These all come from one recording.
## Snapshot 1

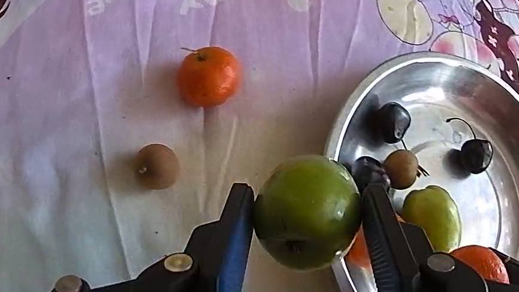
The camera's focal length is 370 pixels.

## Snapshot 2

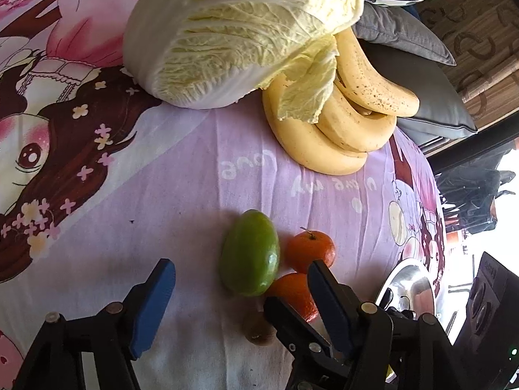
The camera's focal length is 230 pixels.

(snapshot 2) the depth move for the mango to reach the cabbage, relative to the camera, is closer
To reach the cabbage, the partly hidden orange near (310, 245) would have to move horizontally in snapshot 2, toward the left.
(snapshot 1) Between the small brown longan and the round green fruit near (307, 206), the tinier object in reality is the small brown longan.
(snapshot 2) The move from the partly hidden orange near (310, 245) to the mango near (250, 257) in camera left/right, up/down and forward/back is 1.7 inches left, 0.0 inches down and 1.1 inches back.
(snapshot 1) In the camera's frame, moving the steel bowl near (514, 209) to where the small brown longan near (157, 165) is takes 10.1 inches left, 2.3 inches up and 3.6 inches back.
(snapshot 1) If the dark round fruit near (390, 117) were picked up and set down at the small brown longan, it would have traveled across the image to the left.
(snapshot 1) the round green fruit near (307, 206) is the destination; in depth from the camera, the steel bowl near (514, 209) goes closer
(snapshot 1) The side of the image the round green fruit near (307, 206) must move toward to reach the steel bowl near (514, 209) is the right.
